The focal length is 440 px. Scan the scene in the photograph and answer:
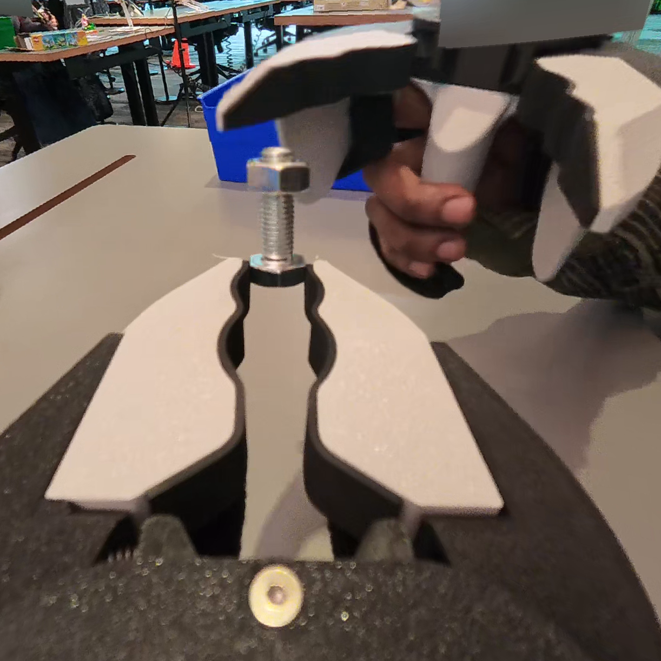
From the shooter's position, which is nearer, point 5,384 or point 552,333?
point 5,384

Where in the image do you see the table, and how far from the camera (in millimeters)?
(110, 227), 436 millimeters

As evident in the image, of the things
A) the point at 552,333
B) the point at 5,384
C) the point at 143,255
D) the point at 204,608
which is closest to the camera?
the point at 204,608

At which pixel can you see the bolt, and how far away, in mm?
(277, 227), 119 mm

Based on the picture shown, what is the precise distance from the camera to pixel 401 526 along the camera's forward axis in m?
0.066

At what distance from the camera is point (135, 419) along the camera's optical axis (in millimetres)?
73

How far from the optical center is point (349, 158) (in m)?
0.179

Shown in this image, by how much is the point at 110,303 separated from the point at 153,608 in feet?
1.096

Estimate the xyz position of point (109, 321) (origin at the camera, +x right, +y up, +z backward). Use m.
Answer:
(-0.172, 0.009, -0.318)

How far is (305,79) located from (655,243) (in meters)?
0.220

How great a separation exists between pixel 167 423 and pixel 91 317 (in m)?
0.298

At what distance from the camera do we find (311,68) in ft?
0.427

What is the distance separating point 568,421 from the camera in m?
0.272

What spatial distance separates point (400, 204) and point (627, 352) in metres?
0.218

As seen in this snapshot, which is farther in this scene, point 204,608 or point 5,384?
point 5,384

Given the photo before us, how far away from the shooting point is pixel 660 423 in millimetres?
274

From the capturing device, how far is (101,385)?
3.05 inches

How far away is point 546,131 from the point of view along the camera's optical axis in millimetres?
127

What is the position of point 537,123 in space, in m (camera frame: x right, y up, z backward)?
(0.063, 0.066, -0.140)
